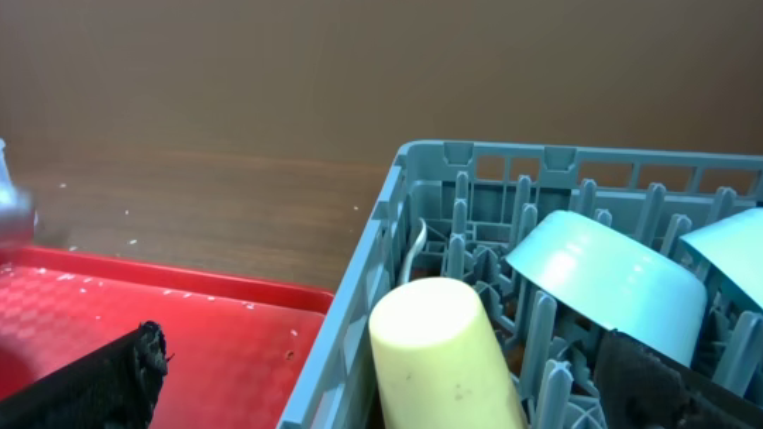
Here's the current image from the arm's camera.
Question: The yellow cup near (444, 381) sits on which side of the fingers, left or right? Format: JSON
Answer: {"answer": "right"}

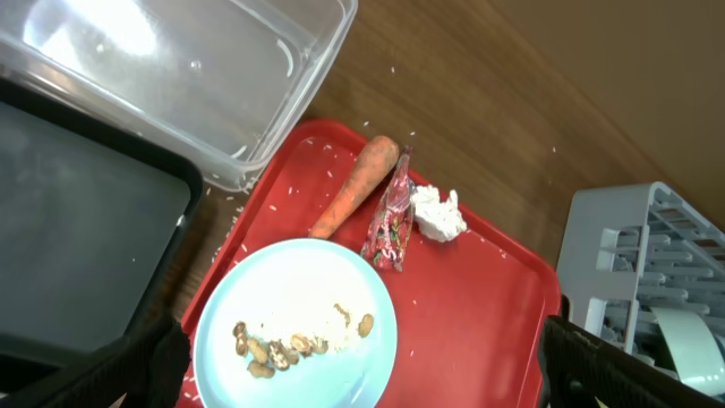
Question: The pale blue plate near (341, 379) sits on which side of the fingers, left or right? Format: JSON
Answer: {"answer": "left"}

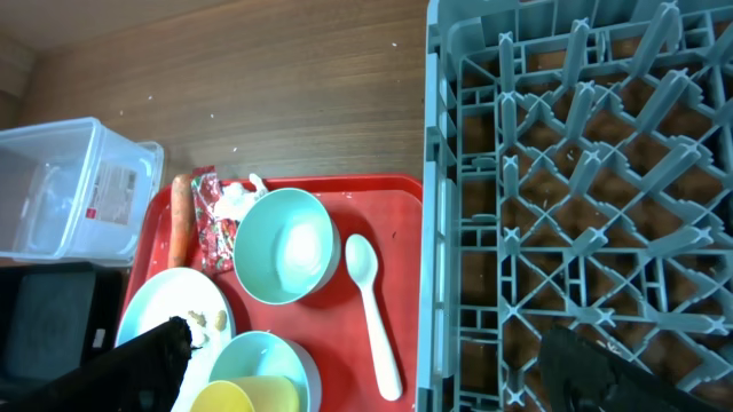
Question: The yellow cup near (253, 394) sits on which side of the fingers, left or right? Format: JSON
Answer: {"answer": "left"}

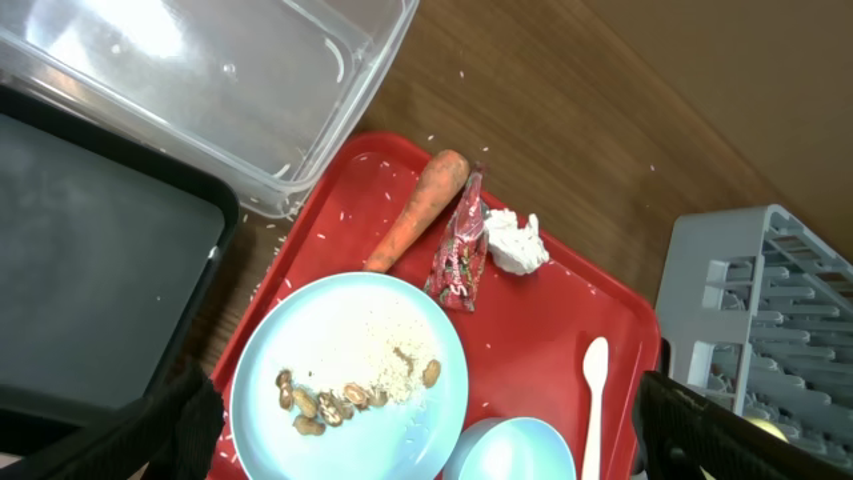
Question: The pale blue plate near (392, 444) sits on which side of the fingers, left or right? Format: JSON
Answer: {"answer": "left"}

